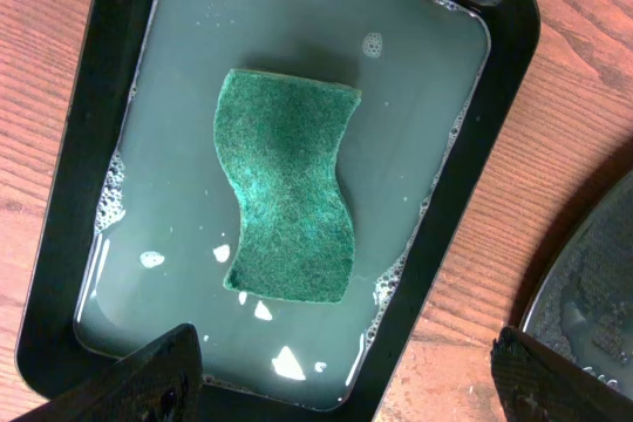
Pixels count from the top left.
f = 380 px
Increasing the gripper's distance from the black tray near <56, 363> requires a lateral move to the right.
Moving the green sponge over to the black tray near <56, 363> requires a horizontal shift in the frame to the left.
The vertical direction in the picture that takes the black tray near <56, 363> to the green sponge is up.
